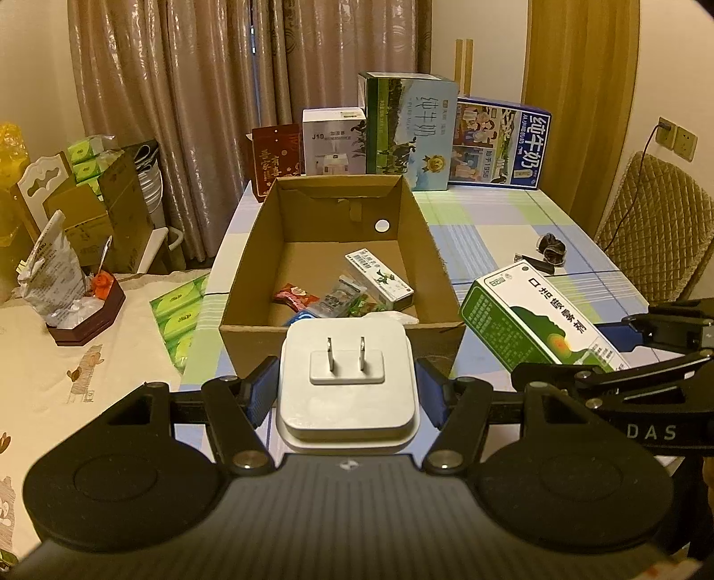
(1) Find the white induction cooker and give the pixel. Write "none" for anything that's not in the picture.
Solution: none
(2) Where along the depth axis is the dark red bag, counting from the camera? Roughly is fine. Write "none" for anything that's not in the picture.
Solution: 0.67 m.
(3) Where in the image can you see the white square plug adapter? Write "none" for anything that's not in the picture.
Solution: (346, 383)
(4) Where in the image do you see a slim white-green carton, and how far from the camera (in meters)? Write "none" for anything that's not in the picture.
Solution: (379, 279), 0.48 m
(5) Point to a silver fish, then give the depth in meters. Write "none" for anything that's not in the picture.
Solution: none
